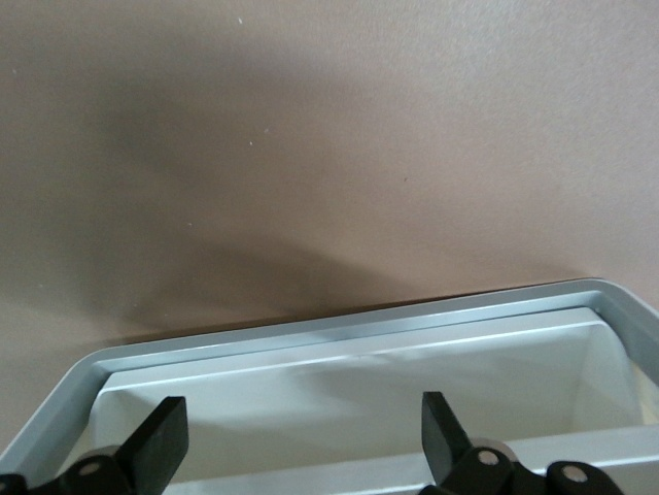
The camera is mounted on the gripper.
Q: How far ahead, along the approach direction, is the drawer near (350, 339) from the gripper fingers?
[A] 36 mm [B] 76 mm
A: A
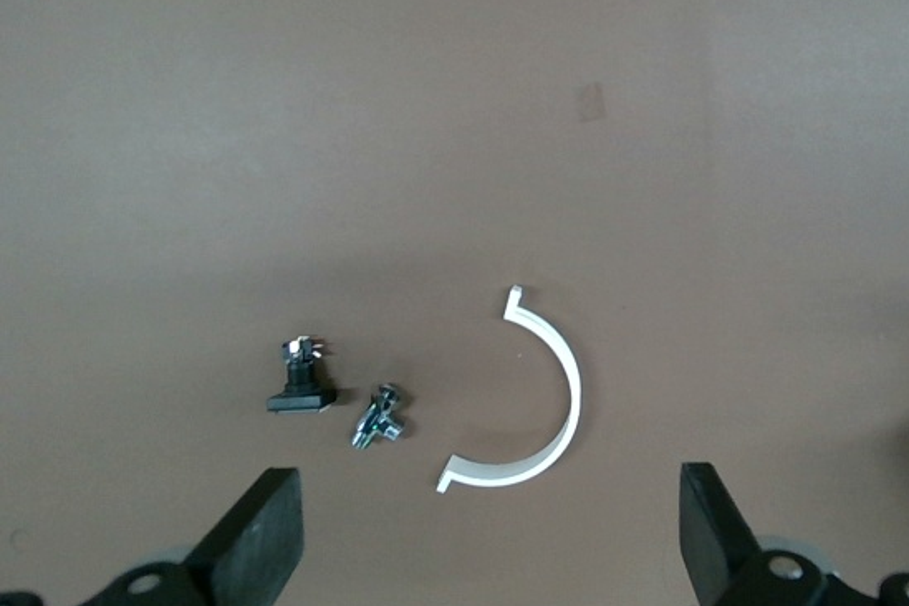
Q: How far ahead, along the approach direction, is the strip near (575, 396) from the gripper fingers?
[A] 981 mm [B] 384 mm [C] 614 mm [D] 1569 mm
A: B
